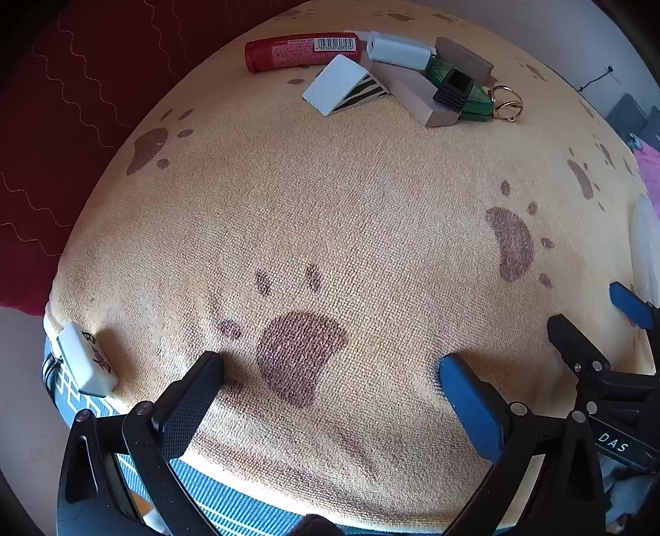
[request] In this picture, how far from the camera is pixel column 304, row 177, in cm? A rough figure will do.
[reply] 13 cm
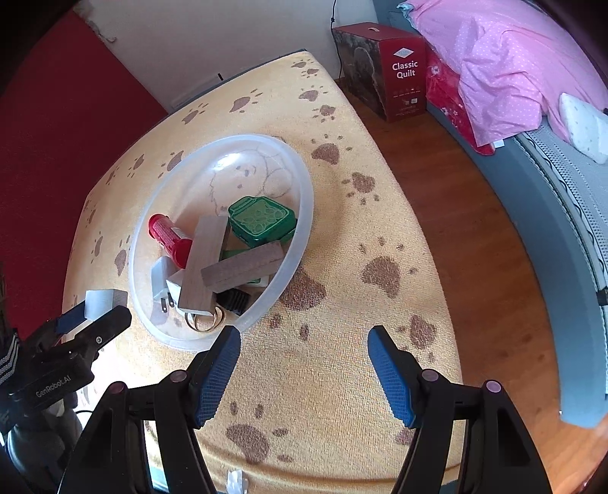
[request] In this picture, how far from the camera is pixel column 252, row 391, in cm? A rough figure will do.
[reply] 17 cm
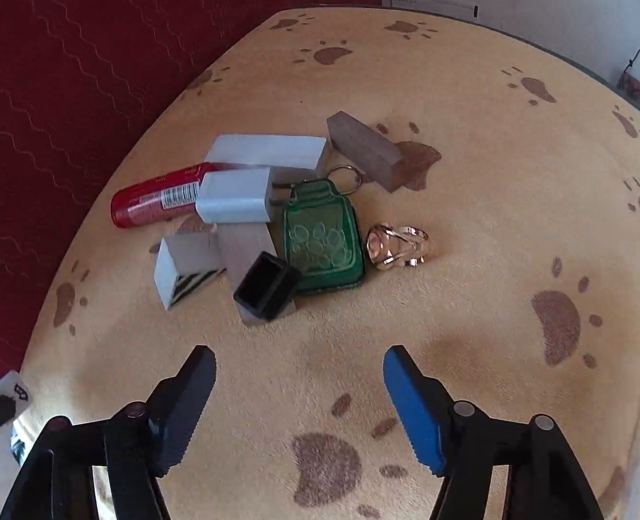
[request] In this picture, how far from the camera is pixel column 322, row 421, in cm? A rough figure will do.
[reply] 14 cm
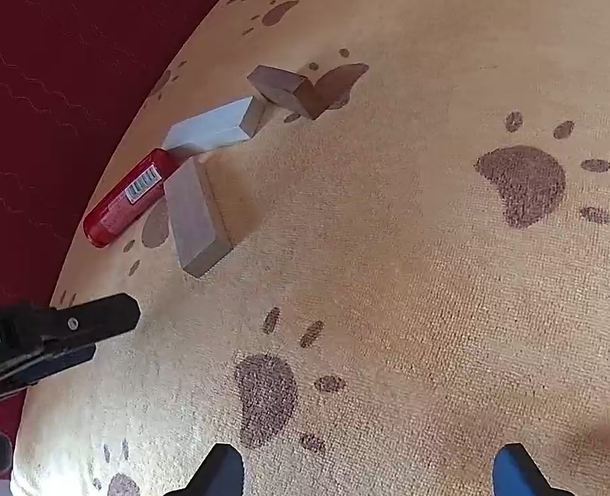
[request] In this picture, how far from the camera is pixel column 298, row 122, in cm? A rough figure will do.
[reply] 26 cm
